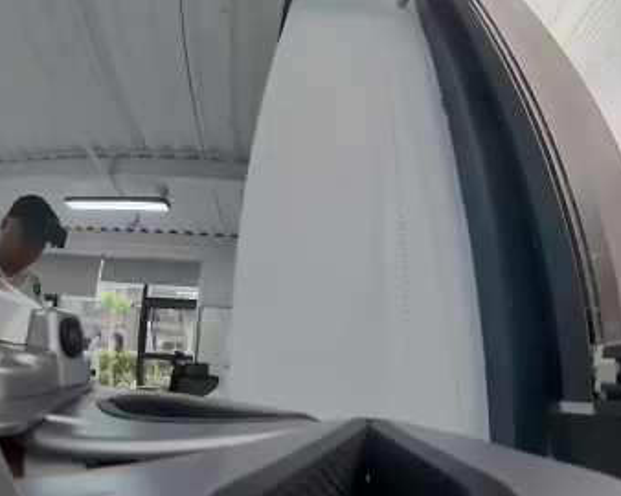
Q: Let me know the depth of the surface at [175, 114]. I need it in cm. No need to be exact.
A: ~223 centimetres
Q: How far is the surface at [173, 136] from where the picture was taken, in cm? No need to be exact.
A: ~248 centimetres
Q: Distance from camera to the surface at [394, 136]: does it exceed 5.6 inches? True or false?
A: True
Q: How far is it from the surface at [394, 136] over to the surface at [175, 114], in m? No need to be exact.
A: ~2.51 metres
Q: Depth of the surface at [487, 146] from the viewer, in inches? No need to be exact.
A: ~11 inches
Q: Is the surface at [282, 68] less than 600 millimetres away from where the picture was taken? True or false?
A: True
